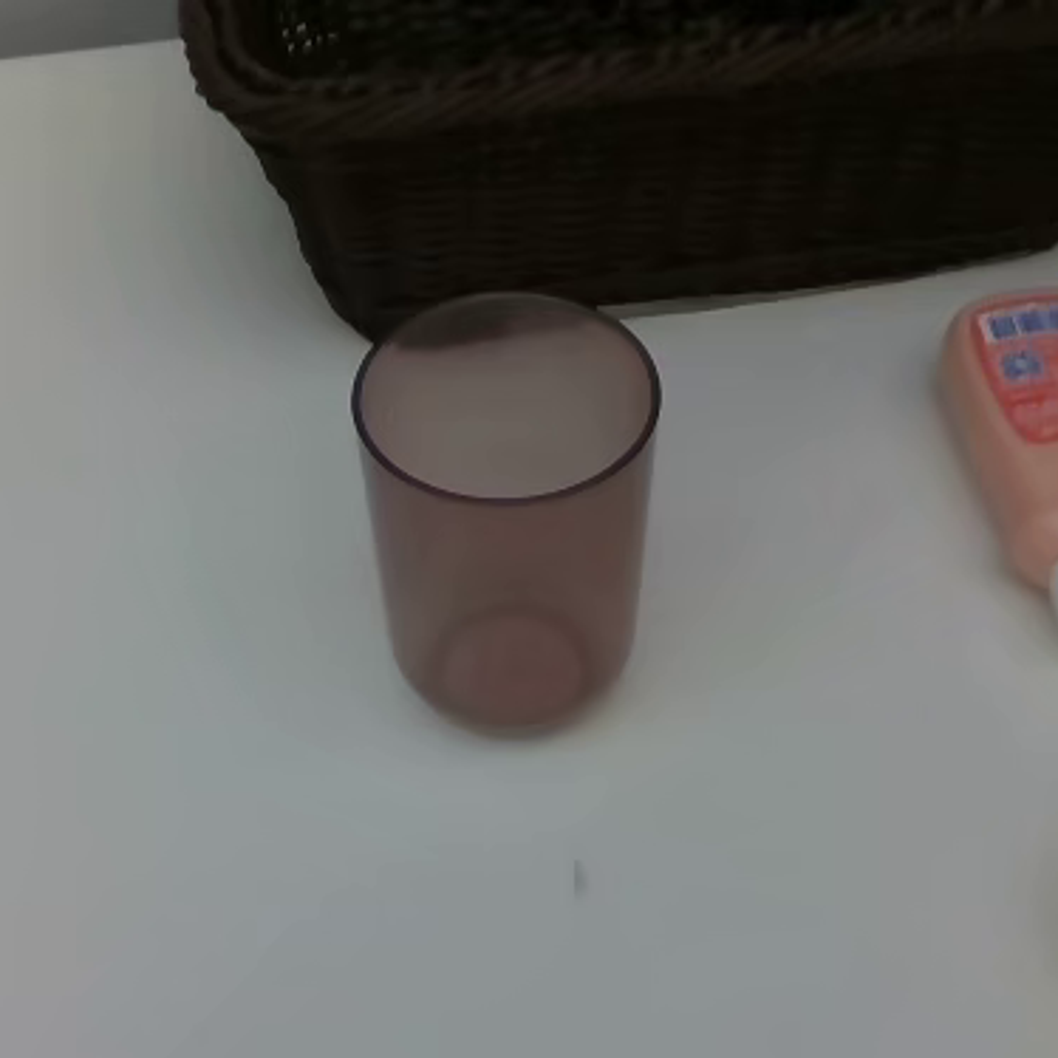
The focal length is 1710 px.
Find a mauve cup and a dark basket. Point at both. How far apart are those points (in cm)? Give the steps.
Mauve cup: pixel (504, 411), depth ~ 41.0 cm
Dark basket: pixel (592, 154), depth ~ 46.8 cm
Gap in the image plane ~ 8.3 cm
Depth gap = 46.8 - 41.0 = 5.8 cm
Total distance = sqrt(gap in the image plane**2 + depth gap**2) = sqrt(8.3**2 + 5.8**2) = 10.1 cm
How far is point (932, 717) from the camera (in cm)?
43.6
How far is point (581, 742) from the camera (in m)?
0.434
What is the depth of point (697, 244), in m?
0.505
